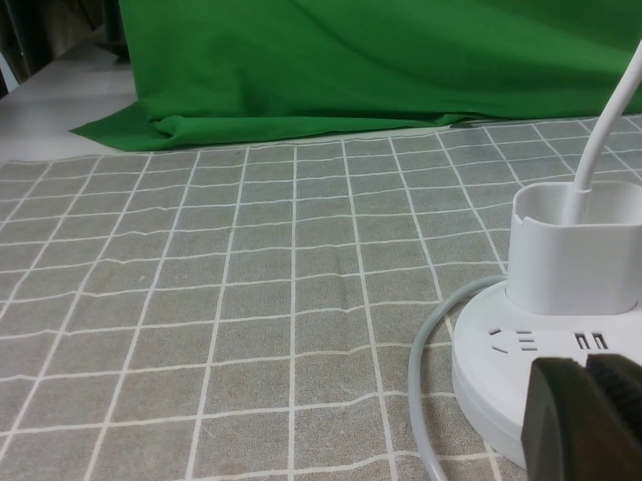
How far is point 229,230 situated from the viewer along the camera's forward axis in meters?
0.480

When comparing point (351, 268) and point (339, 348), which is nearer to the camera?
point (339, 348)

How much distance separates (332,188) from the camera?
524 mm

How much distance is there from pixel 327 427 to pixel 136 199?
12.46 inches

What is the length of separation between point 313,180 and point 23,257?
238mm

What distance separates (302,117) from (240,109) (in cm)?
6.4

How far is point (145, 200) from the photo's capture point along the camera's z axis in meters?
0.536

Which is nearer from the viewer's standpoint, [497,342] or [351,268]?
[497,342]

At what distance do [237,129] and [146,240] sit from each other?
185mm

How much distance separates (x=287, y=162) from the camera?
1.881ft

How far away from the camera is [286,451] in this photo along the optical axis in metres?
0.295

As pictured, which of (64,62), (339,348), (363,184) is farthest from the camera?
(64,62)

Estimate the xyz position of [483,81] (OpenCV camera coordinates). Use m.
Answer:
(0.161, -0.158, 0.598)

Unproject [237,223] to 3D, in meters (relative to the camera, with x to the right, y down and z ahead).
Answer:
(-0.066, -0.014, 0.489)

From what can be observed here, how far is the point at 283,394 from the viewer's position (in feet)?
1.074

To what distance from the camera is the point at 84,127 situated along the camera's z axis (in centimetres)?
68.7

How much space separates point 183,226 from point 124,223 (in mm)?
53

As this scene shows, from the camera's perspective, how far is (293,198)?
1.688 feet

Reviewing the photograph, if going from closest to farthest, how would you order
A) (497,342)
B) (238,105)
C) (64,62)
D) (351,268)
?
(497,342)
(351,268)
(238,105)
(64,62)

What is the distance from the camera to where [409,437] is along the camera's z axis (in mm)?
290

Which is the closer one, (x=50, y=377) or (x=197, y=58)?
(x=50, y=377)

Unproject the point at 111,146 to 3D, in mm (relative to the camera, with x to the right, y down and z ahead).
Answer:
(-215, -97, 640)

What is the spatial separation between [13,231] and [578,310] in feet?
1.433
